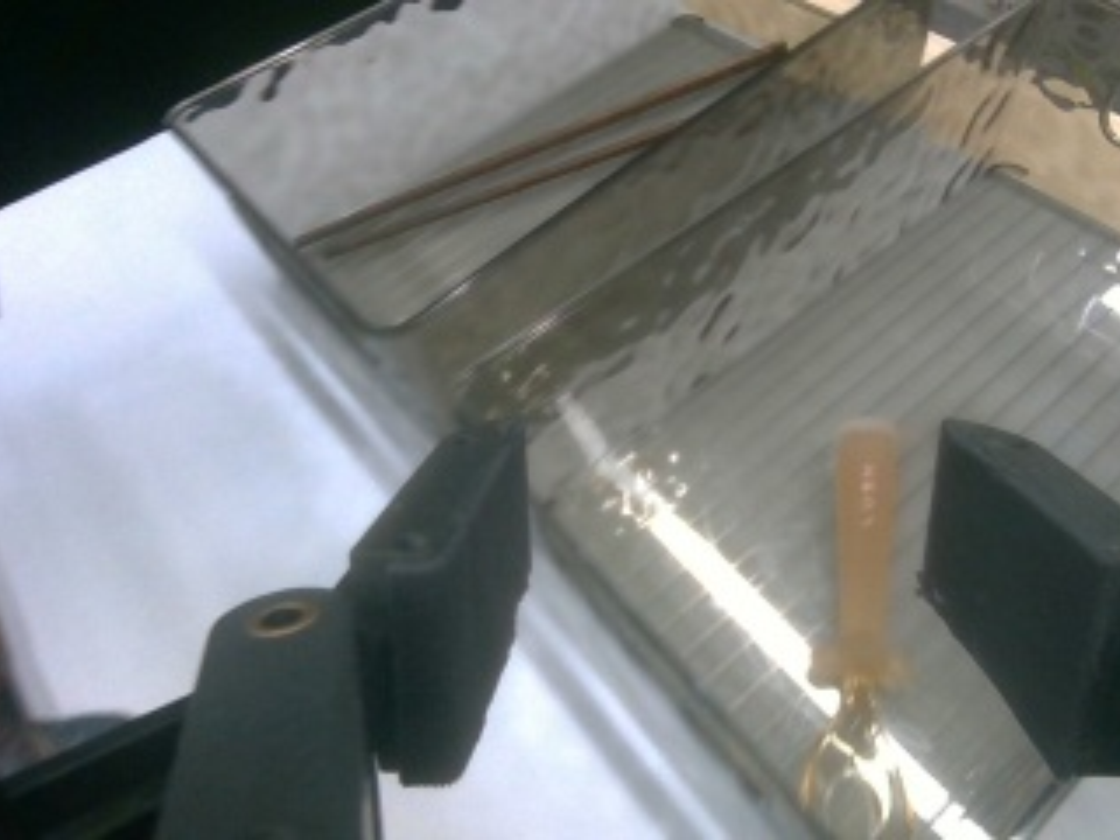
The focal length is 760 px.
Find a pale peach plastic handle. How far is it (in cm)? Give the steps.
Location: (869, 439)
Endpoints: (868, 421), (868, 677)
Size in pixels = 677 - 421 = 256 px
Physical size ~ 7.9 cm
Distance = focal length * physical size / size in pixels = 760 * 7.9 / 256 = 23.5 cm
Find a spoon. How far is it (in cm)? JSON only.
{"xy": [855, 796], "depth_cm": 19.8}
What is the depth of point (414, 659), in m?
0.067
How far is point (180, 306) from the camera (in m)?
0.327
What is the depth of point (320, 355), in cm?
30.4
